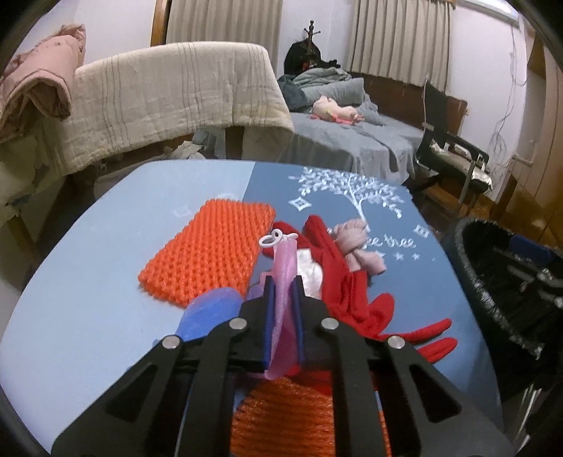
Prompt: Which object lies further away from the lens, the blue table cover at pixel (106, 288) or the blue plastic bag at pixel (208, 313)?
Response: The blue table cover is the more distant one.

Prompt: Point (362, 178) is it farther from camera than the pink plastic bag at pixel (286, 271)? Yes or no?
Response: yes

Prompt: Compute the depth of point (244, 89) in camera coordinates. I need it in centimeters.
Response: Approximately 52.1 cm.

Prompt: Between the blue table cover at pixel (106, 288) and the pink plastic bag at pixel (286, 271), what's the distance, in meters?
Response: About 0.189 m apart.

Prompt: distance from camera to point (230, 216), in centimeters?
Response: It's about 23.7 cm away.

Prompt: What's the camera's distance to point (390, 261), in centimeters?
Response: Point (390, 261) sits about 22.7 cm away.

